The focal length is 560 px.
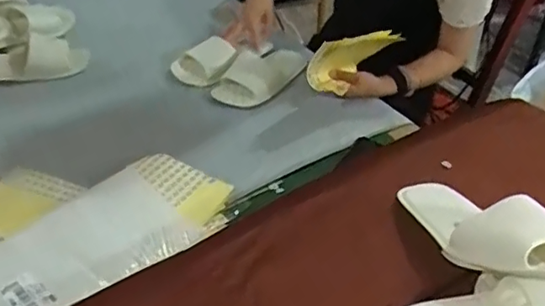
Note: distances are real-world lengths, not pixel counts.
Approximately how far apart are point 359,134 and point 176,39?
58.9cm

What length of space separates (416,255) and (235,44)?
63.7 cm

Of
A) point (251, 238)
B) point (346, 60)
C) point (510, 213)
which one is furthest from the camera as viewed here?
point (346, 60)

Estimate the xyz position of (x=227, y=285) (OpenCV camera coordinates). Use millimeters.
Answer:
(-50, 147, 623)

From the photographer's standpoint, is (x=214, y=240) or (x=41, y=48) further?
(x=41, y=48)

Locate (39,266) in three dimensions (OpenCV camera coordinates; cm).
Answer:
(-29.9, 14.5, 71.8)

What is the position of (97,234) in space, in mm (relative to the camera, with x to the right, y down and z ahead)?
(-239, 111, 765)

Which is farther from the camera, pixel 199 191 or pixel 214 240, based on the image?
pixel 199 191

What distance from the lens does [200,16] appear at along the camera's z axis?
138.8 centimetres

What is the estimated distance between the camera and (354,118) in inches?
39.90

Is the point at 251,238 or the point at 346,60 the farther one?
the point at 346,60

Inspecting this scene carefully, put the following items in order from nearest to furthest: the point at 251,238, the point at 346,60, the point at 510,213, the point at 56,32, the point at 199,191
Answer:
the point at 510,213 < the point at 251,238 < the point at 199,191 < the point at 346,60 < the point at 56,32

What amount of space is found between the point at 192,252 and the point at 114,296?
10.3cm

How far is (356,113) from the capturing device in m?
1.022

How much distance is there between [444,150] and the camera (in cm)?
82.0

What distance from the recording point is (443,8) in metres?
1.091

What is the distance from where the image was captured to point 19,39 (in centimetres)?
112.7

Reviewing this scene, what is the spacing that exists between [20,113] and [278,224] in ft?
2.004

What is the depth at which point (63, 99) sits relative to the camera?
3.455 ft

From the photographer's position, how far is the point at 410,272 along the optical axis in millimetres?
648

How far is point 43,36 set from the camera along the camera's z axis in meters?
1.052

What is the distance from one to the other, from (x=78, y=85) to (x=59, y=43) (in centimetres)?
9.4

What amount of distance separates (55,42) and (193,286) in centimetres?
66.4
